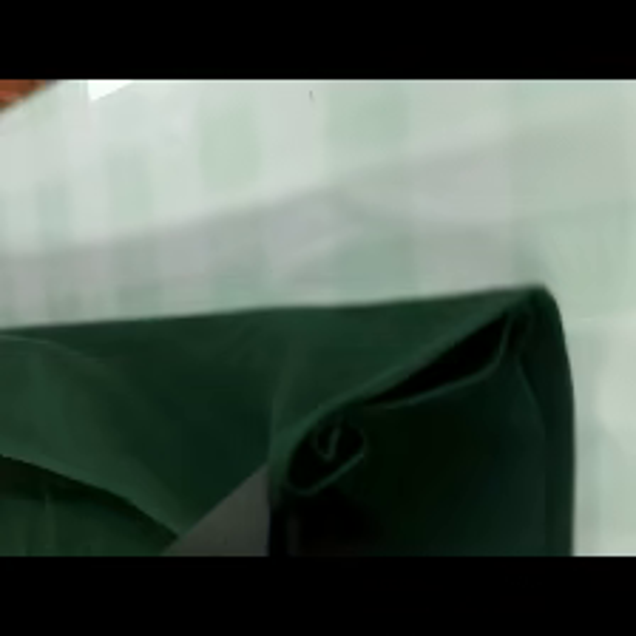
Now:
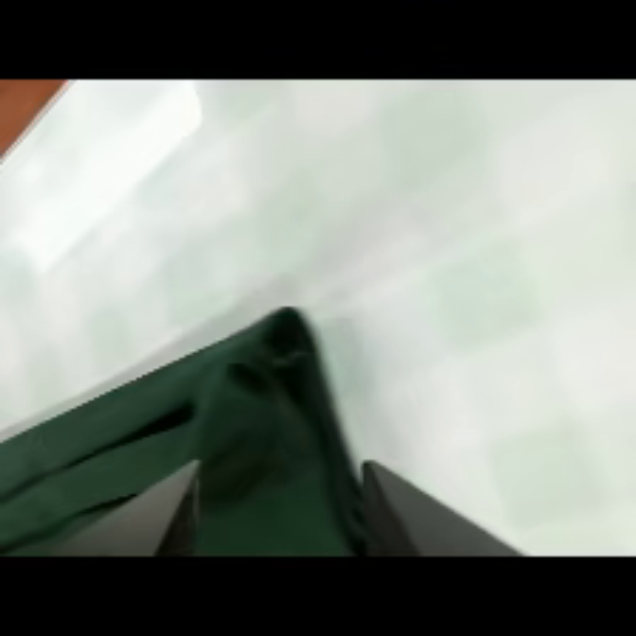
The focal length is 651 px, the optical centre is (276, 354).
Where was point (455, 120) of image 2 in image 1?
out of view
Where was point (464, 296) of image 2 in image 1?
out of view
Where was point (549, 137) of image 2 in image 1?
out of view
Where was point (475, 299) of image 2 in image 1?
out of view
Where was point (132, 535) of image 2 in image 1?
on the gripper
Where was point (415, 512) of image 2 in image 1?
on the gripper
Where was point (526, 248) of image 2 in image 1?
out of view
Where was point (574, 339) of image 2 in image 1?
out of view
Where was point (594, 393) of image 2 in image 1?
out of view
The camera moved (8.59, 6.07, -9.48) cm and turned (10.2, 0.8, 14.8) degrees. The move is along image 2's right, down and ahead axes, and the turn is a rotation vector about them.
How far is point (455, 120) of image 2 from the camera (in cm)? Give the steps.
Match in image 1: out of view, so can't triangulate
Depth by eye: about 27.8 cm
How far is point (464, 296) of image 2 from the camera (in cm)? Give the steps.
Match in image 1: out of view, so can't triangulate
Depth by eye: about 28.6 cm
